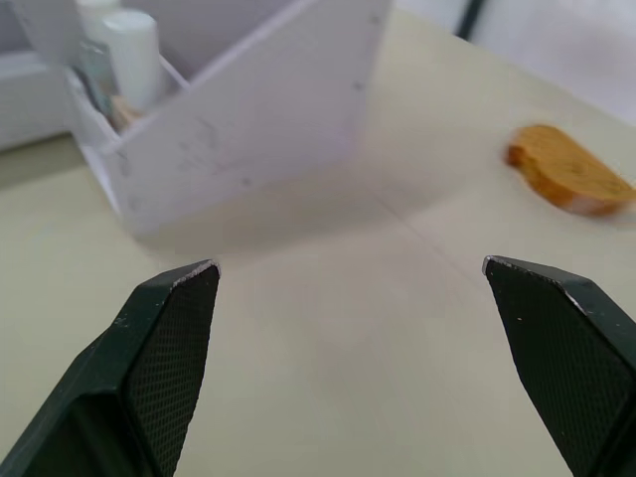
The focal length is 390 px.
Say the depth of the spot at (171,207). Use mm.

Maybe 254 millimeters.

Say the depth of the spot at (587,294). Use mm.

Maybe 70 millimeters.

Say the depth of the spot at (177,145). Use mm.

Maybe 226 millimeters.

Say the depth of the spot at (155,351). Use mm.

Maybe 63 millimeters.

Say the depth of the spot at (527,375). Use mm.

Maybe 83 millimeters.

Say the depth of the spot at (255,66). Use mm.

Maybe 223 millimeters.

